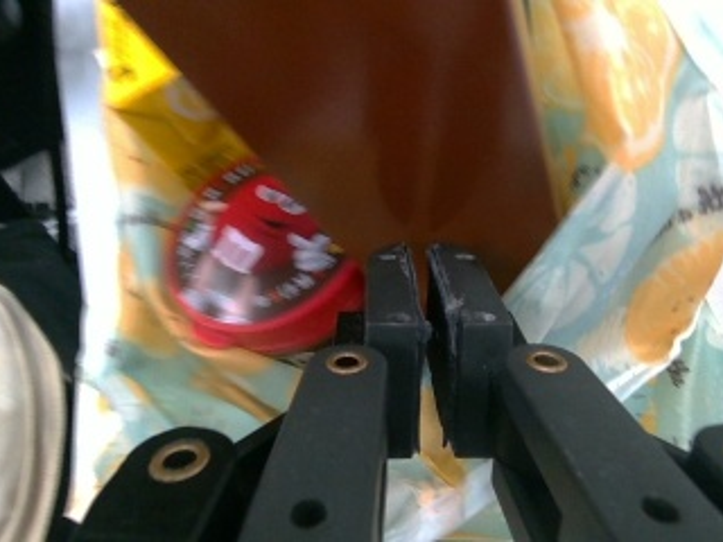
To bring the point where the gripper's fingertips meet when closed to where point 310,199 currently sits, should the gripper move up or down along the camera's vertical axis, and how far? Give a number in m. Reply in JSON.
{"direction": "up", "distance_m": 0.023}

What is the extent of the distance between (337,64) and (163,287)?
0.093m

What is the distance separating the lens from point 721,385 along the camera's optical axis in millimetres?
148

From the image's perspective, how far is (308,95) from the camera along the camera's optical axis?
95mm

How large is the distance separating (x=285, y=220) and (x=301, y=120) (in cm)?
4.5

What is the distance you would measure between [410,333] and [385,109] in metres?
0.039

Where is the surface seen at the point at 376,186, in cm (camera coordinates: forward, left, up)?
(9.7, -0.3, 1.7)

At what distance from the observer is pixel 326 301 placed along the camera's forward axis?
0.128 meters

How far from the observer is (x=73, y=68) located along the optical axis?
376 millimetres

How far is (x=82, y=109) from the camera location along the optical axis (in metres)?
0.344

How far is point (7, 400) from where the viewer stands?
0.257 metres

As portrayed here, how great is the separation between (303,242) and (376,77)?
62mm

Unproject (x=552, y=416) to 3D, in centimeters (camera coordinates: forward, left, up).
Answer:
(5.8, -2.3, -1.7)

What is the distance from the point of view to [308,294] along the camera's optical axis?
128 mm

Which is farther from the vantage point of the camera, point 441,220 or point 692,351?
point 692,351

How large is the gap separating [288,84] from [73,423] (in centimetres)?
26.3

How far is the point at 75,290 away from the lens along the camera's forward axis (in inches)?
13.14

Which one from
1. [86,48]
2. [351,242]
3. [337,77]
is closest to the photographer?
[337,77]

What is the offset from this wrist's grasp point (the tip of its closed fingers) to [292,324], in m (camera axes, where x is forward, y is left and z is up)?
(0.016, 0.033, -0.007)

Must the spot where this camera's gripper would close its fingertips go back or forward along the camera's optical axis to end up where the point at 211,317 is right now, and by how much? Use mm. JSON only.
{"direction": "forward", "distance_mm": 22}

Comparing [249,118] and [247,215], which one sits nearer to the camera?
[249,118]

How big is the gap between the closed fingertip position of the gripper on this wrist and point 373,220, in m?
0.024

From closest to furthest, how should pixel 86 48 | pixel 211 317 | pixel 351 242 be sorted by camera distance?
pixel 351 242 < pixel 211 317 < pixel 86 48

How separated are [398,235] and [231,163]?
83 mm

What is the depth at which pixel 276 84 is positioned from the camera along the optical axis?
0.093m

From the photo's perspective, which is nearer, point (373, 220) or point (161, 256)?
point (373, 220)

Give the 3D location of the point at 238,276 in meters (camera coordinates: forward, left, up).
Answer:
(0.136, 0.033, -0.002)
